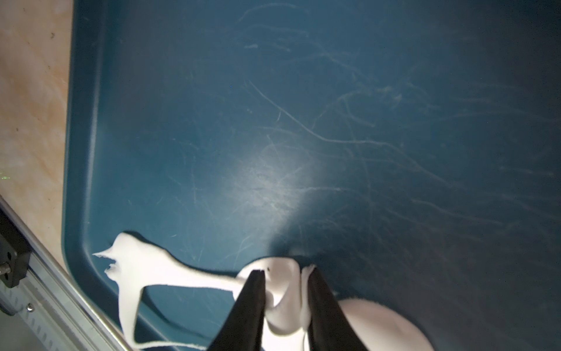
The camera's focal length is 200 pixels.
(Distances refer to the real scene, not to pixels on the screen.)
The Euclidean distance from point column 179, row 102 to point column 346, row 328 measures 0.12 m.
The depth of point column 179, row 102 is 0.11 m.
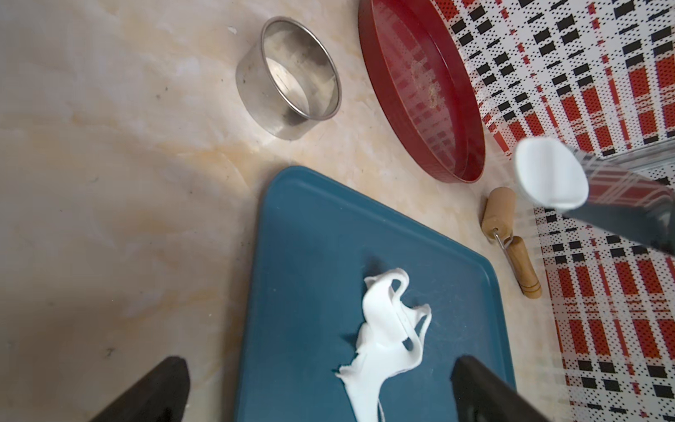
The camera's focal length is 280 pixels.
The Euclidean distance from point column 108, row 119 to point column 297, row 324 measures 0.14 m.
The depth of point column 446, row 0 is 0.52 m.
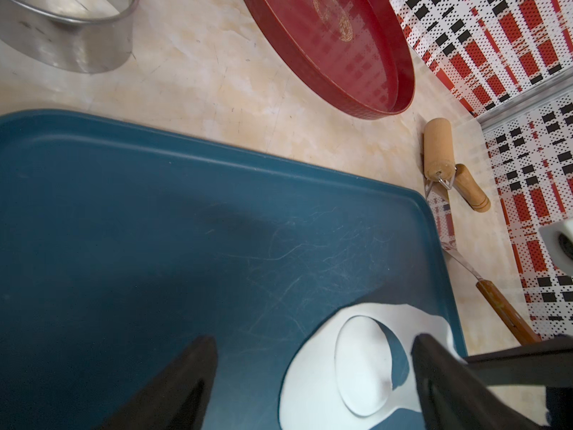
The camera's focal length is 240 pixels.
The Euclidean distance from point column 388, row 358 to point column 466, row 394 measures 0.16 m.
The depth of point column 466, row 394 is 0.06 m.
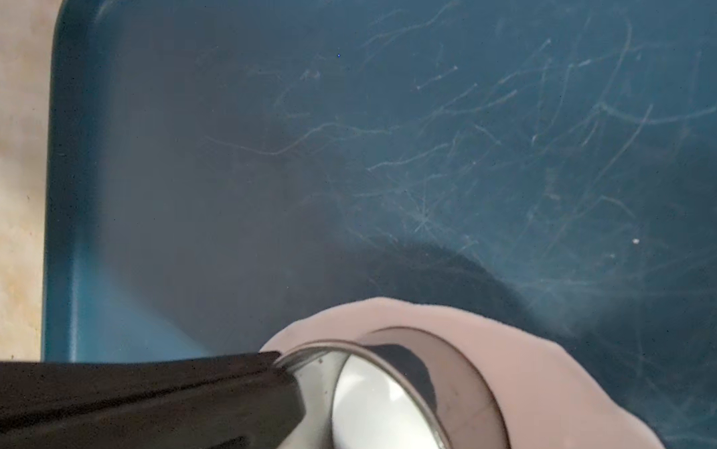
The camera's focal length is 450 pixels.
The Euclidean distance from point column 219, row 380 to point column 495, row 122 measures 0.09 m.
The depth of point column 499, row 64 is 0.12 m.
